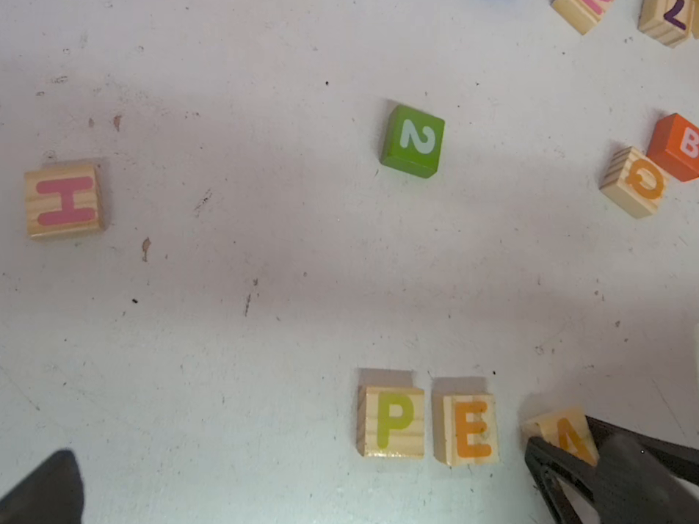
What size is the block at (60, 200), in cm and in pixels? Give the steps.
Real size ≈ 3.2 cm
Edges: (25, 204), (98, 197)
Size in the image = sqrt((98 - 25)^2 + (204 - 197)^2) = 73 px
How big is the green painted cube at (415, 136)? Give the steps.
Real size ≈ 3.3 cm
Edges: (407, 172), (421, 111)
Size in the image = sqrt((421 - 407)^2 + (172 - 111)^2) = 63 px
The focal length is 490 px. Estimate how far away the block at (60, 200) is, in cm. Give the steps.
Distance = focal length * real size / size in the image = 490 * 3.2 / 73 = 21.5 cm
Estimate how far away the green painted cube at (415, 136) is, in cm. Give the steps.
Distance = focal length * real size / size in the image = 490 * 3.3 / 63 = 25.7 cm
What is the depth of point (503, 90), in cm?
30.9
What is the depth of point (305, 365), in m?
0.246
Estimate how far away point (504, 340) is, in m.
0.271
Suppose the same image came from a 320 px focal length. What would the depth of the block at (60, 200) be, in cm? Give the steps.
Distance = focal length * real size / size in the image = 320 * 3.2 / 73 = 14.0 cm
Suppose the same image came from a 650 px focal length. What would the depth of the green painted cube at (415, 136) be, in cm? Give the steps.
Distance = focal length * real size / size in the image = 650 * 3.3 / 63 = 34.0 cm
